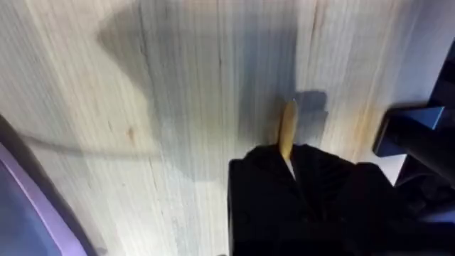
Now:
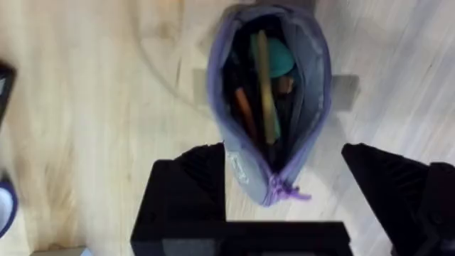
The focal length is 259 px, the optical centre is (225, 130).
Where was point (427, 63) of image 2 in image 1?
[212, 61]
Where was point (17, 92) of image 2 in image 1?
out of view
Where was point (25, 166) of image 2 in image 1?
out of view
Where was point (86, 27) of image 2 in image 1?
out of view
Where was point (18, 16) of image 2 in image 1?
out of view
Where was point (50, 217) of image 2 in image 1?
out of view
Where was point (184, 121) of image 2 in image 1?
out of view
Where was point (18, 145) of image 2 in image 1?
out of view
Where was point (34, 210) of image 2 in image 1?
out of view
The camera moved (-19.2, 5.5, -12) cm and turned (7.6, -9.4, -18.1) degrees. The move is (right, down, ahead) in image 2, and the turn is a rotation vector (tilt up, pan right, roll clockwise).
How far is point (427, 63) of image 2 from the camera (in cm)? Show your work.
Same point in image 1: (212, 61)
Lens distortion: small
With the camera's turn undone = (212, 61) rotated by (-7.6, 9.4, 18.1) degrees = (270, 102)
Parallax in x = 270 − 427 = -157 px
Pixels from centre = 270 − 225 = 45 px
Depth = (focal length × move right − pixels from centre × move ahead) / parallax = (259 × (-19.2) − 45 × (-12)) / (-157) = (-4972.8 − (-540)) / (-157) = -4432.8 / (-157) = 28.2 cm
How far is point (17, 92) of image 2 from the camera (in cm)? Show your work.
Same point in image 1: out of view, so can't triangulate
Estimated depth ≈ 33.6 cm
